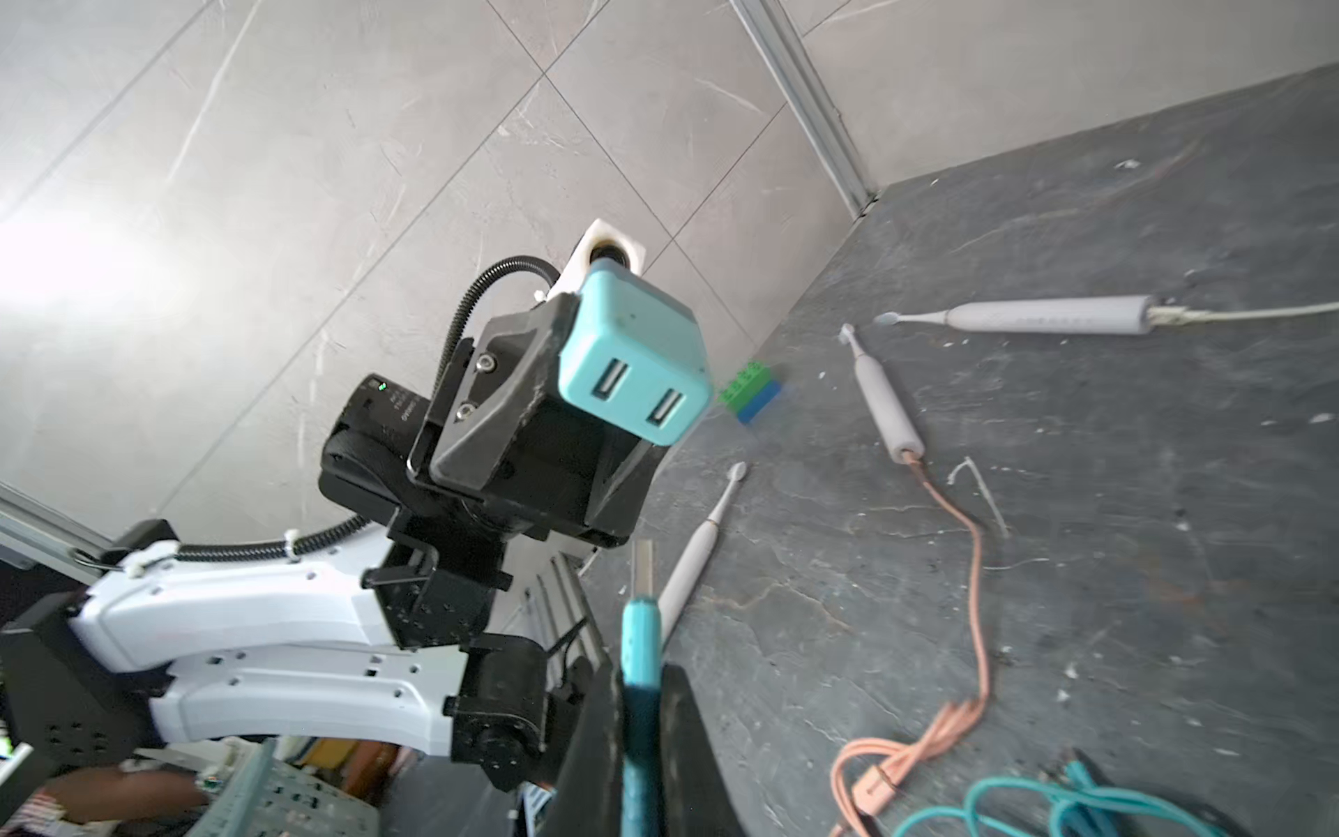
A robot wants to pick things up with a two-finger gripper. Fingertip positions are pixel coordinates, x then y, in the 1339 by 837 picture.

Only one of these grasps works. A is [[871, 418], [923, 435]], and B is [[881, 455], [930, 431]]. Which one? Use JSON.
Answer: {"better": "B", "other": "finger_hits_object"}

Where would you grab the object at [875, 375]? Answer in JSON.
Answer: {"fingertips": [[875, 447], [926, 420]]}

